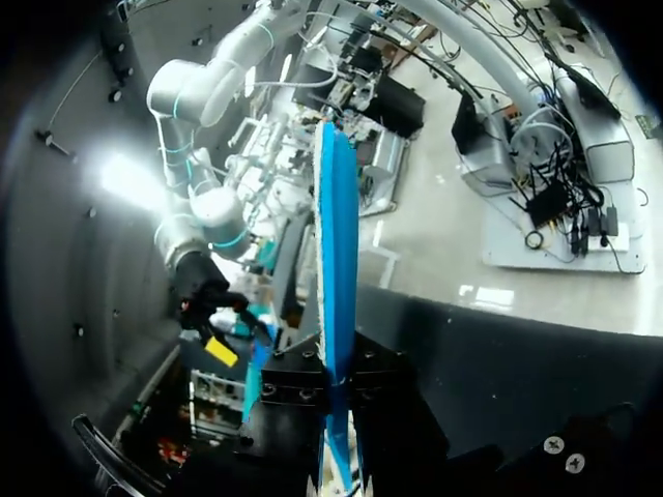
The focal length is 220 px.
- Find the depth of the insole seen at (x=337, y=260). (Unit: centimeters)
- 7.5 cm.
- Is the spot at (x=309, y=239) nearer the camera than the spot at (x=508, y=226) is? Reply YES or NO.
- NO.
- Depth to the spot at (x=289, y=274), please. (Unit: centimeters)
- 129.3 cm.
